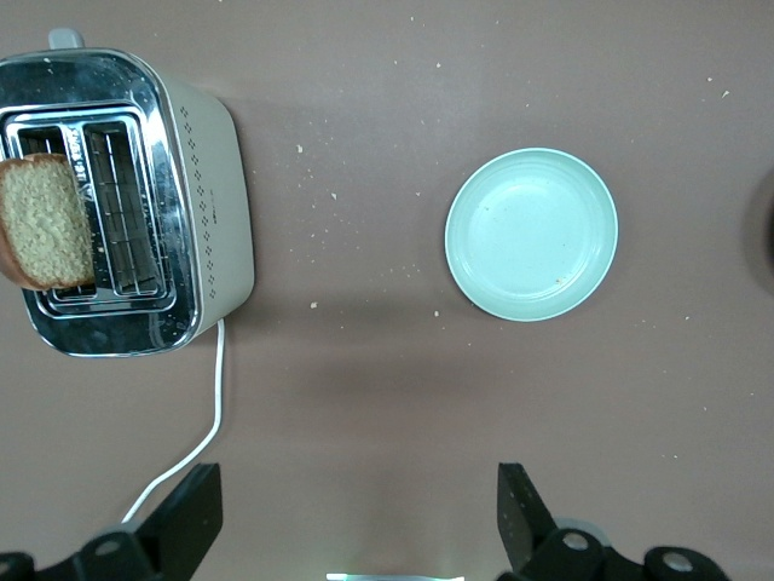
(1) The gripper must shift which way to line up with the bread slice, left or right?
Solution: Left.
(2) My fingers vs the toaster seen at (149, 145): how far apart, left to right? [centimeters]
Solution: Left 18.0 centimetres.
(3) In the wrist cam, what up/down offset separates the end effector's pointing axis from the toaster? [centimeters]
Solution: Up 16.1 centimetres.
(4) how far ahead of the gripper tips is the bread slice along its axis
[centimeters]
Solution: About 20.8 centimetres.
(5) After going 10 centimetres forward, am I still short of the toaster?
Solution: Yes.
